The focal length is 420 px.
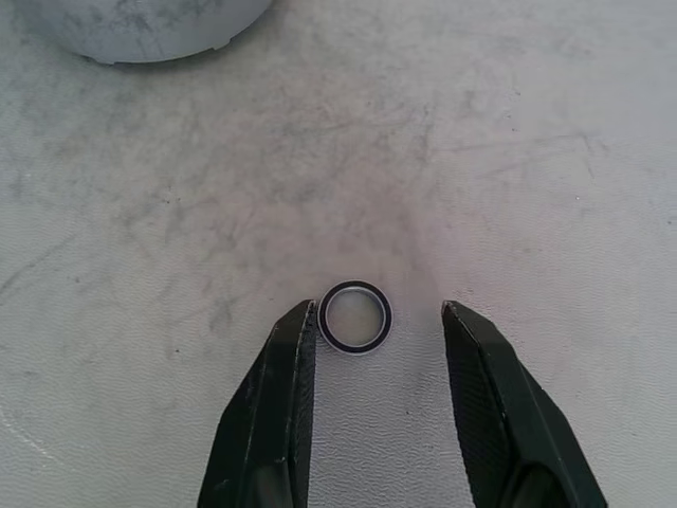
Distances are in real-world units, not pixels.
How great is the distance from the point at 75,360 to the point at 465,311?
0.316 feet

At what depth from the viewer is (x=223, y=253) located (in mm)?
116

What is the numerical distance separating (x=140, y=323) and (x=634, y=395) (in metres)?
0.129

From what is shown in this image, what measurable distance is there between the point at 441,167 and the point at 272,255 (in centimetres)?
5.8

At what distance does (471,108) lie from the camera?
0.138m

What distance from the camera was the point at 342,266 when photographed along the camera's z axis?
4.57 inches

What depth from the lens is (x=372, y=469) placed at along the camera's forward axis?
0.318ft

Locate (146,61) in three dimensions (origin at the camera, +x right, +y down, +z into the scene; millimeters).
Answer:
(-59, -60, 130)

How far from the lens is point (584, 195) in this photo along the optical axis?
0.419 ft

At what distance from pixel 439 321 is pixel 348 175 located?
50 millimetres

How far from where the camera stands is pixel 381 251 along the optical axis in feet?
0.387

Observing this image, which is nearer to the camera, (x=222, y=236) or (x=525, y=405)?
(x=525, y=405)

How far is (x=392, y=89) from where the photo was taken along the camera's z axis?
0.139 meters

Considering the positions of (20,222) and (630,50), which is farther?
(630,50)

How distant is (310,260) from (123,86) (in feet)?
0.281

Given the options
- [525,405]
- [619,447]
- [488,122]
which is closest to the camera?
[525,405]

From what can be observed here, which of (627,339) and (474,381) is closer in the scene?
(474,381)

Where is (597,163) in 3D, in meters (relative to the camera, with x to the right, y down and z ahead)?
(0.084, -0.029, 0.132)

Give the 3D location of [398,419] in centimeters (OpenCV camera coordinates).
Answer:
(1.6, 4.0, 10.1)

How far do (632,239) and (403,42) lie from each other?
0.320 ft

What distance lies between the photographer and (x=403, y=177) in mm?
127

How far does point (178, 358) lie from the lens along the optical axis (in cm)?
10.6

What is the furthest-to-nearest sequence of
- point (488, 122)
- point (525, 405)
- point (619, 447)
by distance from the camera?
point (488, 122) → point (619, 447) → point (525, 405)
